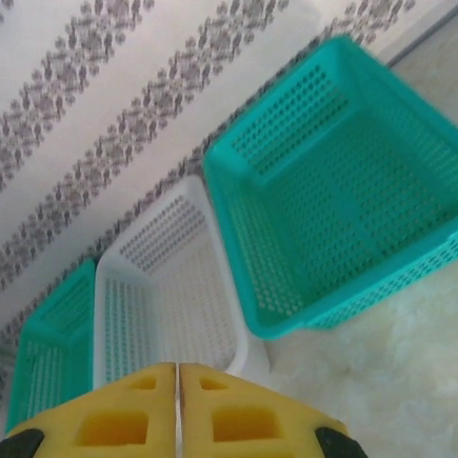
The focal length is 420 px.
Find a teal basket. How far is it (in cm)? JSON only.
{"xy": [350, 192], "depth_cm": 54.2}
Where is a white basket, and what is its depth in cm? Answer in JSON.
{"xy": [166, 301], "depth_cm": 72.0}
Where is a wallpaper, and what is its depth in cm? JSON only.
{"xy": [19, 107], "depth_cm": 61.9}
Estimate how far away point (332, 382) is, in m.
0.449
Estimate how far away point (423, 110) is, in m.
0.394
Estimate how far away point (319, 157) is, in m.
0.609
